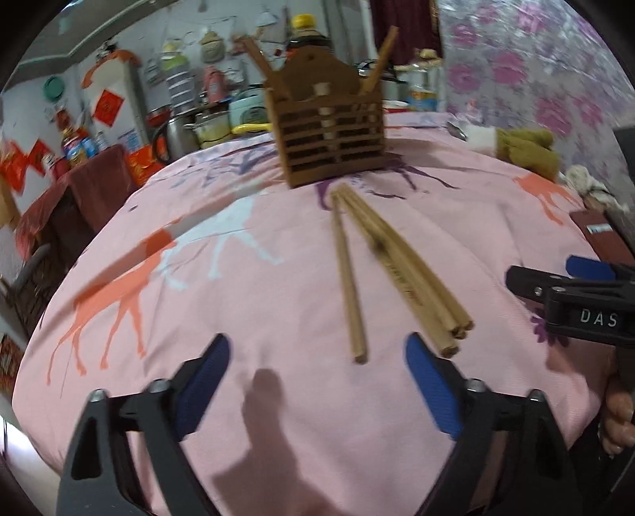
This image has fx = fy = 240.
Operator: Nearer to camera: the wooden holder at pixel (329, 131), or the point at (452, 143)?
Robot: Comparing how far the wooden holder at pixel (329, 131) and the point at (452, 143) are from the camera, the nearer is the wooden holder at pixel (329, 131).
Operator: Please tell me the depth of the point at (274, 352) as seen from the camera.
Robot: The point at (274, 352) sits 13.4 centimetres from the camera.
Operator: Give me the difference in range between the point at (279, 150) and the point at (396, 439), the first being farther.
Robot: From the viewpoint, the point at (279, 150) is farther than the point at (396, 439) by approximately 18.4 centimetres.
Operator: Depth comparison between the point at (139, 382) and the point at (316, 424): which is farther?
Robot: Between the point at (316, 424) and the point at (139, 382), the one that lies farther from the camera is the point at (139, 382).
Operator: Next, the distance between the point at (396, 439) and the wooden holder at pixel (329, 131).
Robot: The Euclidean distance from the point at (396, 439) to the wooden holder at pixel (329, 131) measures 30.5 centimetres.
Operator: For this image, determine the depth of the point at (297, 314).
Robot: The point at (297, 314) appears at a camera distance of 15.3 centimetres.
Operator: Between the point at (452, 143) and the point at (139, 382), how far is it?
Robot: Measured point to point, the point at (139, 382) and the point at (452, 143) are 59.8 centimetres apart.
